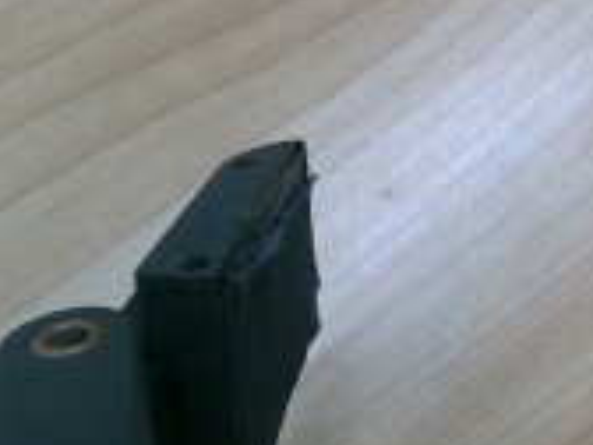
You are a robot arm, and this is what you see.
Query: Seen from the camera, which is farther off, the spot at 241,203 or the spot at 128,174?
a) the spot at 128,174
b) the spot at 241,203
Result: a
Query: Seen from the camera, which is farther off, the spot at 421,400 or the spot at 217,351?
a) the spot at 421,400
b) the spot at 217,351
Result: a
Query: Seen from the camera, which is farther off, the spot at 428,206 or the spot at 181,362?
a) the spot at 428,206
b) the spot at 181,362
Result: a
